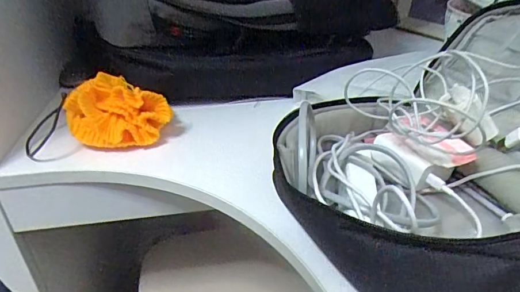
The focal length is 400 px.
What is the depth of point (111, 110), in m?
0.47
